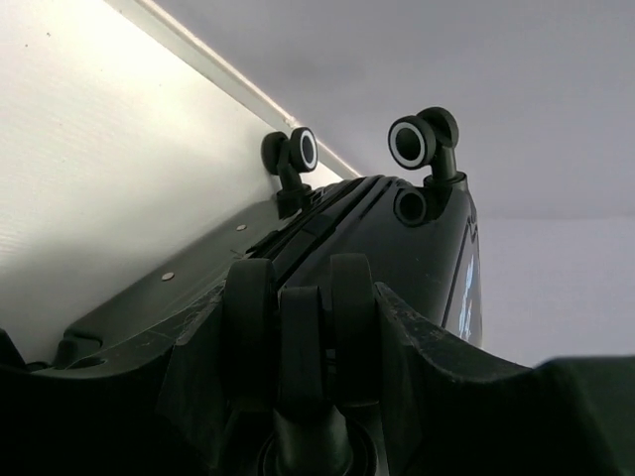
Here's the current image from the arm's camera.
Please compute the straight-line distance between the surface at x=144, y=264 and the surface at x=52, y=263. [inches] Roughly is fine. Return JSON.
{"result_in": 3}
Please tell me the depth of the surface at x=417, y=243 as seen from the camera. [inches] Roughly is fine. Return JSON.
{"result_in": 11}
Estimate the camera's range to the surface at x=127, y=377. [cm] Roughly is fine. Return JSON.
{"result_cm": 6}
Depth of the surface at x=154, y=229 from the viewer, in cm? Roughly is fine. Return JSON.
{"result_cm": 34}
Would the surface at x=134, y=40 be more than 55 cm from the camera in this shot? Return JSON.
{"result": false}
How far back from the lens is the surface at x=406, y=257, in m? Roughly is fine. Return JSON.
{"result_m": 0.27}
